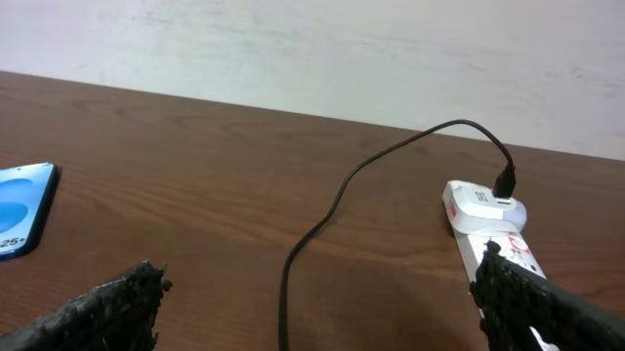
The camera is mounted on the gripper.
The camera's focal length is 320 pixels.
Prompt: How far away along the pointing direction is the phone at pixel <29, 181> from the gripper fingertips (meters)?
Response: 0.25 meters.

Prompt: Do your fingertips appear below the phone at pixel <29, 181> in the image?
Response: Yes.

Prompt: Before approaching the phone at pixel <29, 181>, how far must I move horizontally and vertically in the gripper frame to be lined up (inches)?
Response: 13 inches to the left; 3 inches down.

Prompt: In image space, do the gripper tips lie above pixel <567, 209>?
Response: No.

